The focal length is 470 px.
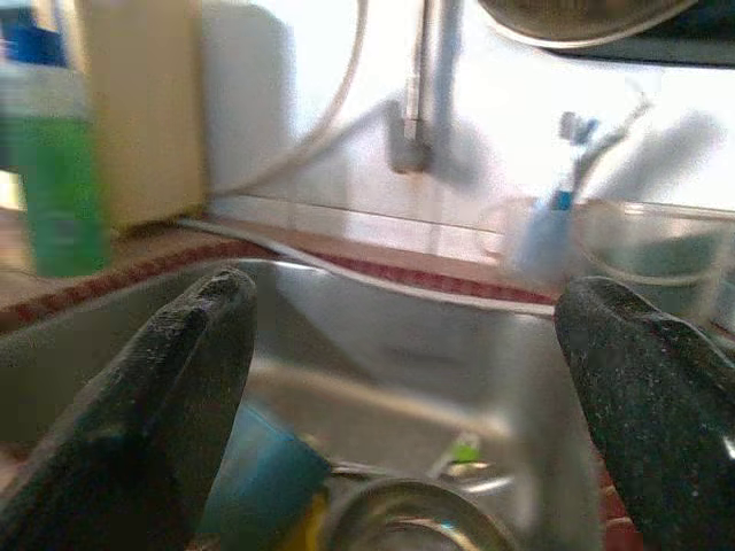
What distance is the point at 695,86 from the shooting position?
0.400m

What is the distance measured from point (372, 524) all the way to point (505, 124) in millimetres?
382

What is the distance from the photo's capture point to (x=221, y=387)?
7.8 cm

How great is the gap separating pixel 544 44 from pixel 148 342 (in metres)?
0.442

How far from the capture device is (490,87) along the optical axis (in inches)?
18.10

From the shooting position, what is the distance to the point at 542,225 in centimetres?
41.7

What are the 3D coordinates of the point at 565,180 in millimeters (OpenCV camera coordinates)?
(170, -76, 395)

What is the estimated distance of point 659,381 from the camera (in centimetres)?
6.8

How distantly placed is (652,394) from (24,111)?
1.434 feet

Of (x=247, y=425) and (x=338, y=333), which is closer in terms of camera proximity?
(x=247, y=425)

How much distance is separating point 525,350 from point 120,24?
484 millimetres

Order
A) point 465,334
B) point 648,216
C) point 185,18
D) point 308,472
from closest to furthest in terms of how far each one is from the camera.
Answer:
point 308,472
point 648,216
point 465,334
point 185,18

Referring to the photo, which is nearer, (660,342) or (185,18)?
(660,342)

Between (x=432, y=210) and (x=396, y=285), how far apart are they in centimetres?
11.3

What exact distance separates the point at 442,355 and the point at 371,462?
0.123 meters

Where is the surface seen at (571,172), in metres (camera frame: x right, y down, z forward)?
(0.172, -0.082, 0.388)

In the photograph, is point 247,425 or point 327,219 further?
point 327,219

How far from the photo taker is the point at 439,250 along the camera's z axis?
529 millimetres

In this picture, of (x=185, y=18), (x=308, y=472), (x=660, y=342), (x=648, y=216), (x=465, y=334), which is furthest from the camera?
(x=185, y=18)

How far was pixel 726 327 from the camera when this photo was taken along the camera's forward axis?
371 millimetres

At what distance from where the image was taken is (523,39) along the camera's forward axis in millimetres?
418

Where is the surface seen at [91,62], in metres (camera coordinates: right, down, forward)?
(-0.248, -0.187, 0.415)

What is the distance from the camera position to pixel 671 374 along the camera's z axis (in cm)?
6.6
